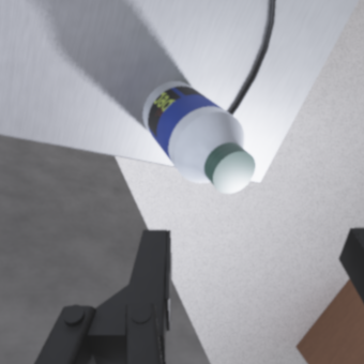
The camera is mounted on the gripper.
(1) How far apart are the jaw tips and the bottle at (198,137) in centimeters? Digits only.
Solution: 11.6
